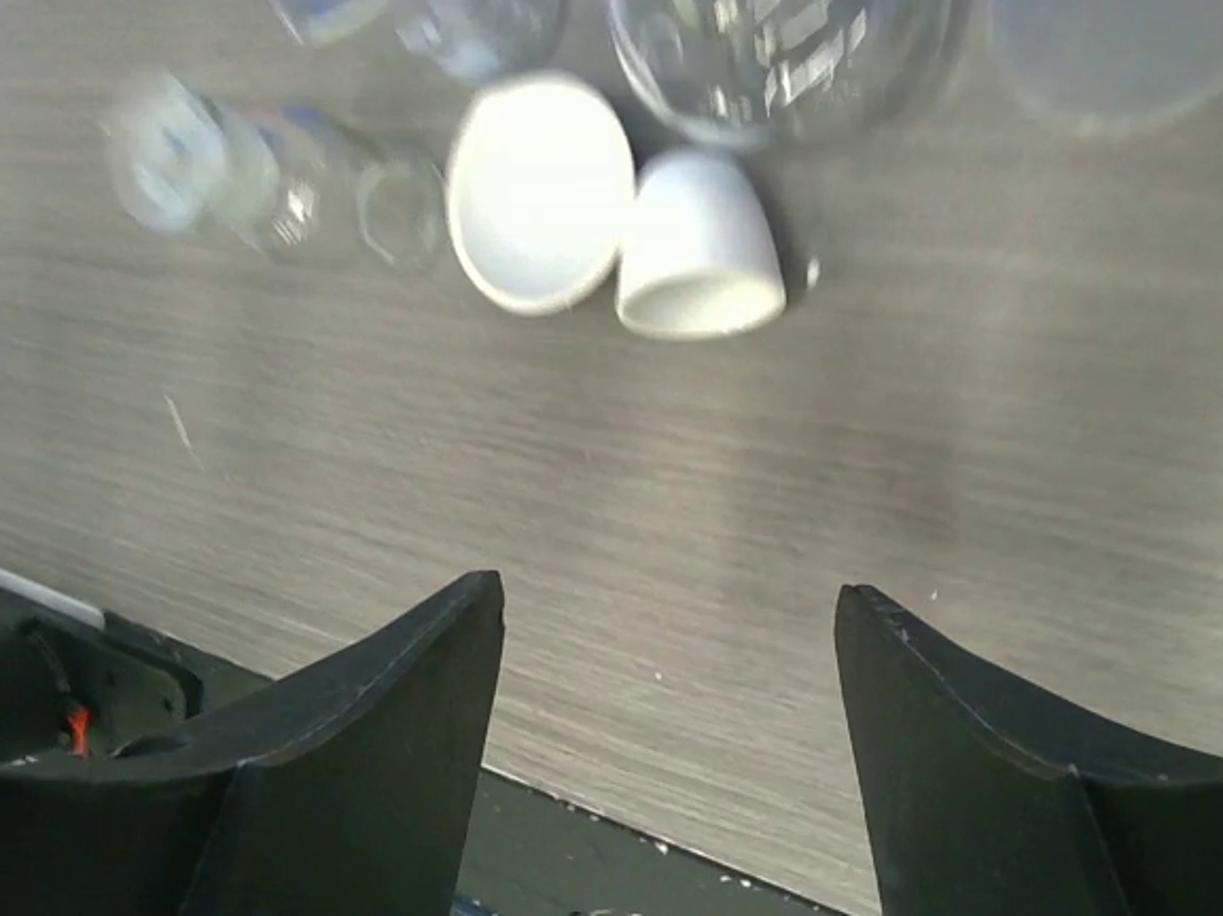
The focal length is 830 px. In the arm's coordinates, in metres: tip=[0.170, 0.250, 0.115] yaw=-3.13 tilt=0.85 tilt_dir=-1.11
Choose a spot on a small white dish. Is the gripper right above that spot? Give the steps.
Small white dish: at (539, 168)
Going straight down, the gripper lands at: (831, 530)
Gap right in the picture ≈ -0.086 m
Gap up in the picture ≈ 0.105 m
Picture right, in the arm's axes = (cos(yaw), sin(yaw)) = (cos(-3.13), sin(-3.13)) = (-1.000, -0.012)
Picture up, in the arm's axes = (-sin(yaw), cos(yaw)) = (0.012, -1.000)
Move = gap right × picture right + gap up × picture up = -0.086 × (-1.000, -0.012) + 0.105 × (0.012, -1.000) = (0.087, -0.104) m
New position = tip + move = (0.170, 0.250) + (0.087, -0.104) = (0.257, 0.146) m
Length of the move = √(0.087² + (-0.104)²) = 0.136 m
Lined up (within 0.02 m)? 0.136 ≥ 0.02, so no
